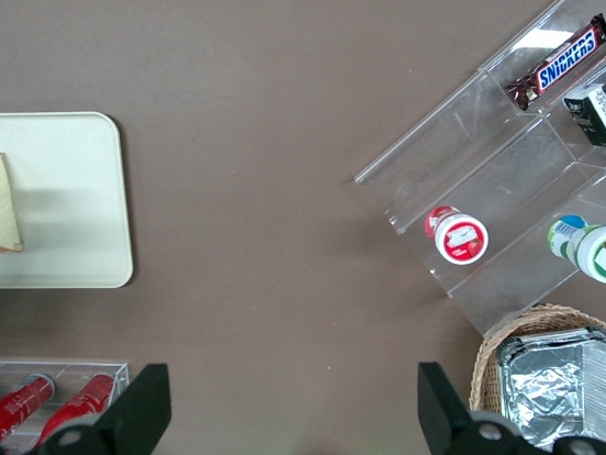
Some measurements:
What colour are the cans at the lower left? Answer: Red
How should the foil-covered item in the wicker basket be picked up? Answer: Grip it gently by its sides so the thin foil doesn't tear or crumple.
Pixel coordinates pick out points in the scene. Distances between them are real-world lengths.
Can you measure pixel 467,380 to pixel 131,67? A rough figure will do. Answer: 66 cm.
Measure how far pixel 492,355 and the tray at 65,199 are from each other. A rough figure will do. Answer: 63 cm.
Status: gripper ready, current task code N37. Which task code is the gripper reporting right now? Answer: The current task code is N37.
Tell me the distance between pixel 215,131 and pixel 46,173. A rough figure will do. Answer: 25 cm.
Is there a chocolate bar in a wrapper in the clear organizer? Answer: Yes, a wrapped bar lies in the upper part of the clear organizer.
